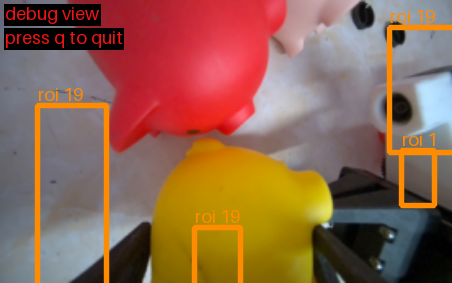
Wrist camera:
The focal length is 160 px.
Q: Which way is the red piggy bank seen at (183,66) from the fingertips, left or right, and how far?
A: 1.9cm left to line up with the red piggy bank seen at (183,66).
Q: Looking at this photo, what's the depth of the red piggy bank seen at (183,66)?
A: Depth: 6.6cm.
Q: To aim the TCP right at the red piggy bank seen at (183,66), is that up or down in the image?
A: Go up.
